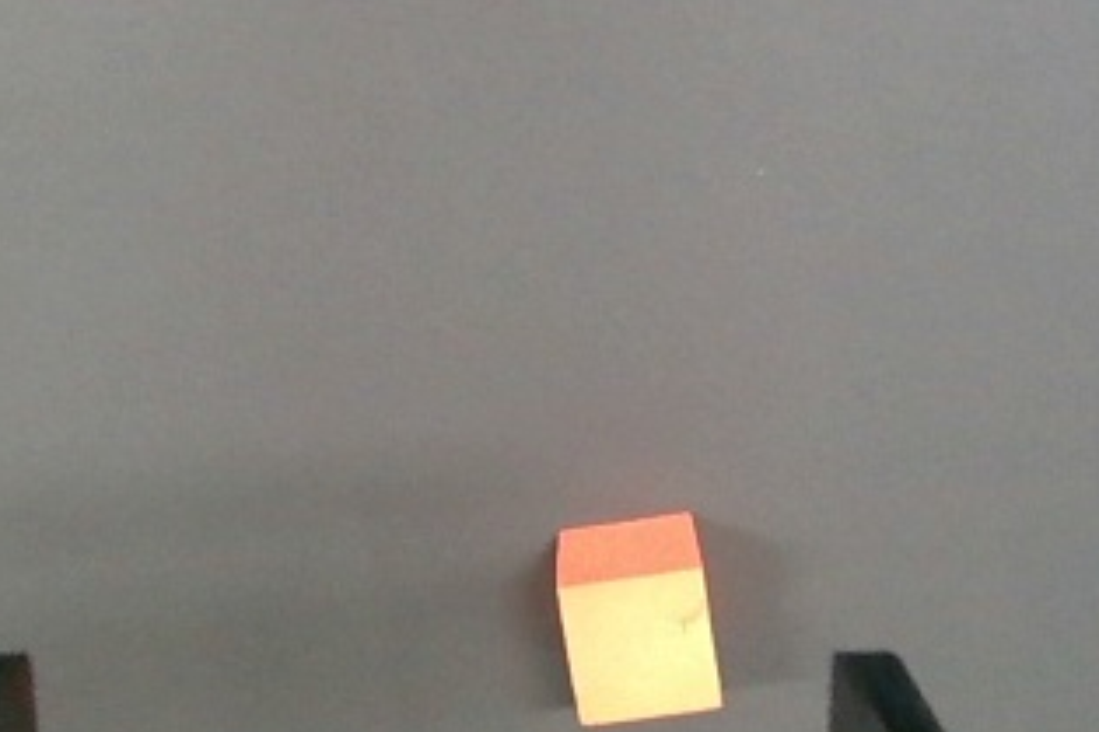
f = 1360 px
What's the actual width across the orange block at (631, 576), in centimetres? 6.1 centimetres
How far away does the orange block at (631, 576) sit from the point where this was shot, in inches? 22.7 inches
